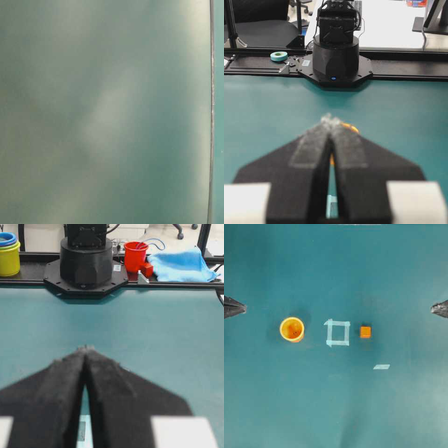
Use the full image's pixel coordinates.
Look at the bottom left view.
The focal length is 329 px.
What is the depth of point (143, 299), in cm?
81.2
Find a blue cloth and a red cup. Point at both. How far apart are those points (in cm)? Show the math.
Blue cloth: at (181, 266), depth: about 90.6 cm
Red cup: at (135, 255), depth: about 84.6 cm
Offset across the image: about 13.9 cm
Depth offset = 90.6 - 84.6 = 6.0 cm
Distance = sqrt(offset across the image^2 + depth offset^2) = sqrt(13.9^2 + 6.0^2) = 15.1 cm
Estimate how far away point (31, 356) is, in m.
0.595
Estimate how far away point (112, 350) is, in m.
0.614
